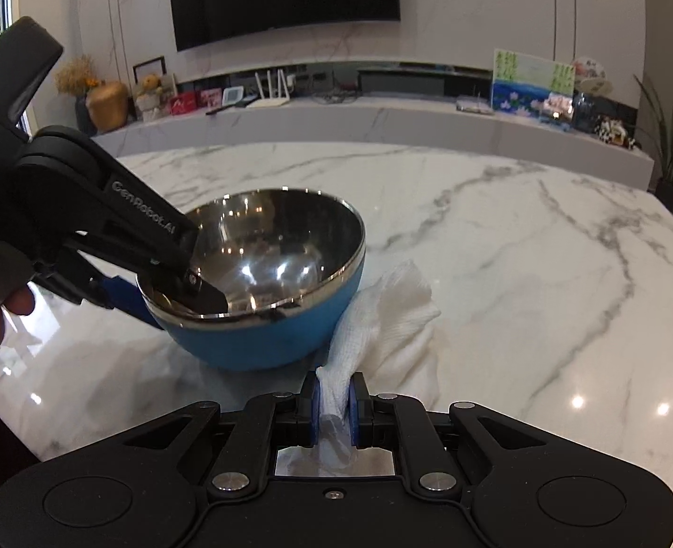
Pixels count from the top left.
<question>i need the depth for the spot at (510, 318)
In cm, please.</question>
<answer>About 22.6 cm.</answer>
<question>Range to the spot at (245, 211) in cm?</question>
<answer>21.2 cm, roughly.</answer>
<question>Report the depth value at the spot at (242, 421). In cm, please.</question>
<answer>About 7.6 cm from the camera.</answer>
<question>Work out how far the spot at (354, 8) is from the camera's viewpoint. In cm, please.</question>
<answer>I'd say 123.8 cm.</answer>
